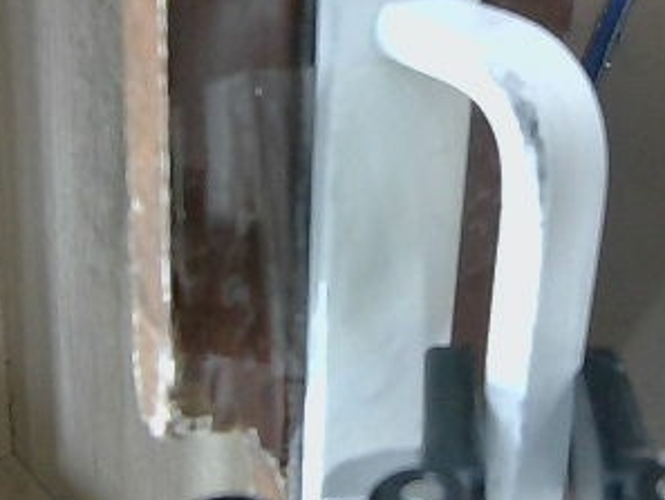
**Determine whether pixel (323, 171) is positioned at a distance of less than 9cm from the camera.**
No

**Could you figure out which of pixel (529, 258) and pixel (240, 440) is farther away?**
Pixel (240, 440)

**From where this photo was taken, how far away is pixel (451, 61), in centimetres?**
Approx. 12.4cm

